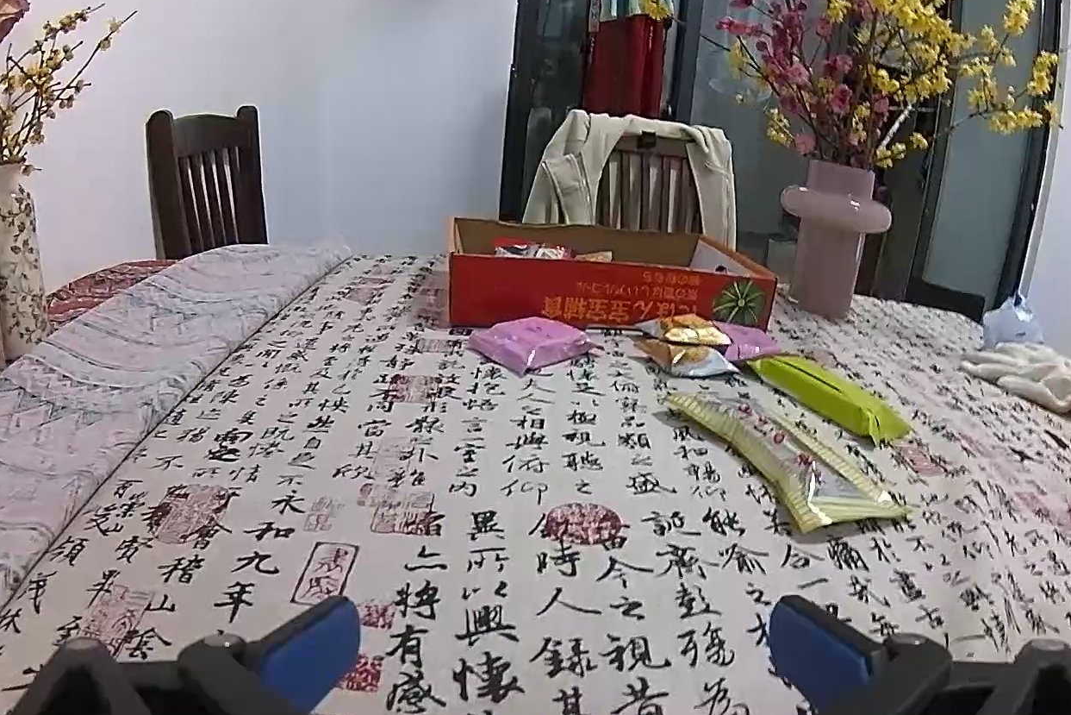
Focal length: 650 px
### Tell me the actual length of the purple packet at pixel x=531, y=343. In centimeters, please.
8.6

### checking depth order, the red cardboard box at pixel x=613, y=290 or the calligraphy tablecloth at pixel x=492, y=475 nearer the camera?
calligraphy tablecloth

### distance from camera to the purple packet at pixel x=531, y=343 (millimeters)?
502

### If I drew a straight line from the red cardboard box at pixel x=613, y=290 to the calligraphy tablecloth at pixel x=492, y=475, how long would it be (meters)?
0.284

